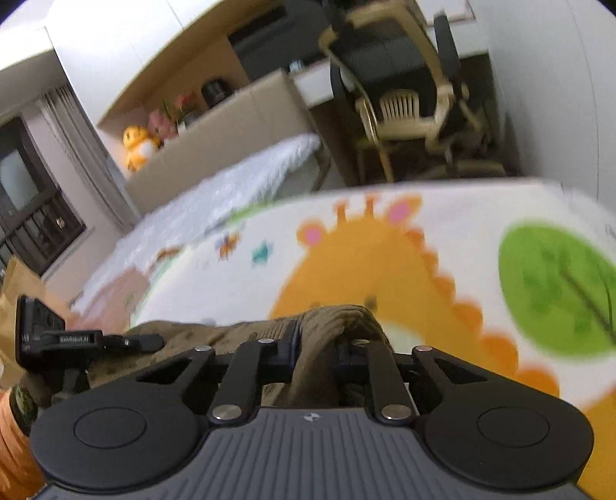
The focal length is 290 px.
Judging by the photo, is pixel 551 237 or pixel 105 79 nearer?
pixel 551 237

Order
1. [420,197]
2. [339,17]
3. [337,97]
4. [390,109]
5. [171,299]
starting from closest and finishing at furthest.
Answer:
[420,197] → [171,299] → [339,17] → [390,109] → [337,97]

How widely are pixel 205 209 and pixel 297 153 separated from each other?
15.41 inches

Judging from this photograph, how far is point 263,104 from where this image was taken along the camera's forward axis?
46.01 inches

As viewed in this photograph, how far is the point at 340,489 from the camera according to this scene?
0.120ft

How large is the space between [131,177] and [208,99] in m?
0.758

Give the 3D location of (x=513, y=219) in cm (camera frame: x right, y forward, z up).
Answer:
(20.4, 23.6, 4.3)

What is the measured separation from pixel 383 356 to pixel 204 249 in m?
0.518

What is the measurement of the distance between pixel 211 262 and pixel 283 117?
966 millimetres

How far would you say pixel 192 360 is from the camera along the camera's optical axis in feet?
0.263

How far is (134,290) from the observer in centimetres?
57.3

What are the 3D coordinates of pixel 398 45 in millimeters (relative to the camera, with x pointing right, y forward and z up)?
(353, 886, 885)

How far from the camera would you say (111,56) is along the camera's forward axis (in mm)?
1121

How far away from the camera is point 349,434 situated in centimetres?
5.1

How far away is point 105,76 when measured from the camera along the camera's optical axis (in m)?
1.228

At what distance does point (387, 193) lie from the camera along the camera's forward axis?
0.367m

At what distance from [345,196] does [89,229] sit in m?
2.676

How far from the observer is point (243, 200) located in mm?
759

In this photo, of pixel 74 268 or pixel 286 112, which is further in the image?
pixel 74 268

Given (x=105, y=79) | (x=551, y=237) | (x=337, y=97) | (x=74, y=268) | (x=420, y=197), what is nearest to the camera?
(x=551, y=237)

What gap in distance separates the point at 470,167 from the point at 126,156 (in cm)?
223.4

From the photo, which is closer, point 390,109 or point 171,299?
point 171,299

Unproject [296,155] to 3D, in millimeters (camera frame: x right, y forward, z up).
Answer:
(-57, 999, 389)
